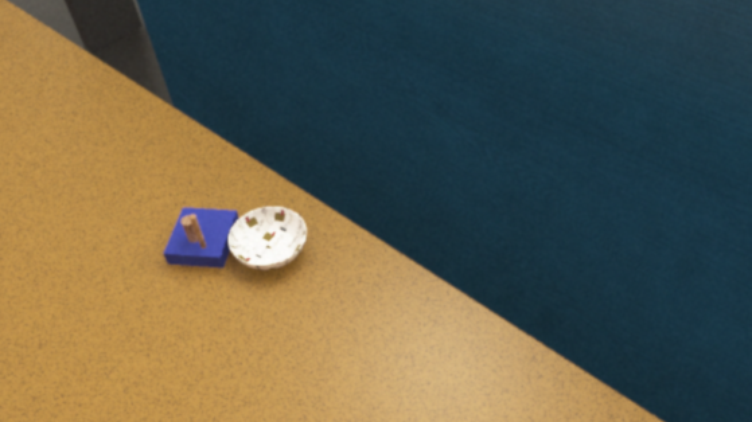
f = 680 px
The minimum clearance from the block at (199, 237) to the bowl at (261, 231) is 0.6 cm.
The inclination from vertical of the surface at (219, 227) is 90 degrees.
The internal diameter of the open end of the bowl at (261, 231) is 10.4 cm.
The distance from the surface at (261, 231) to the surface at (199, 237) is 9.4 cm.
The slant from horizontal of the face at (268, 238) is 1 degree.
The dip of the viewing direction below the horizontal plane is 46 degrees.
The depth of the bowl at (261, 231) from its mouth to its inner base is 2.7 cm.
